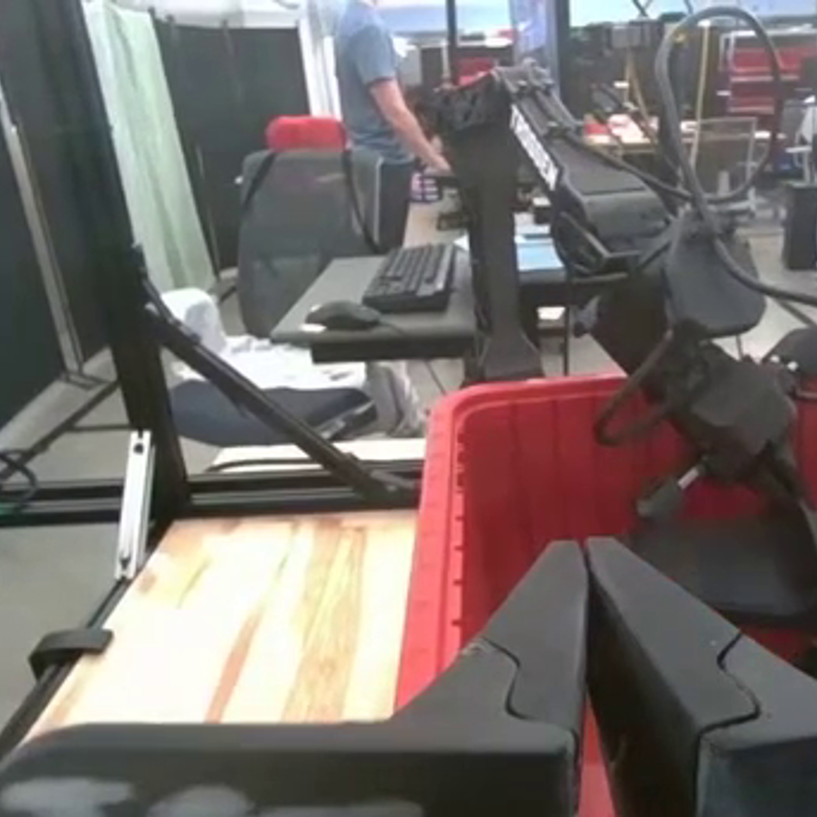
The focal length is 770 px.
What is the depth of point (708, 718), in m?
0.06
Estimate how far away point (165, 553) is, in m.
0.79
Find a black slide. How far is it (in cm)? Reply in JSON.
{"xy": [801, 570], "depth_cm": 53.4}
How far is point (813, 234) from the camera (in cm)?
484.0
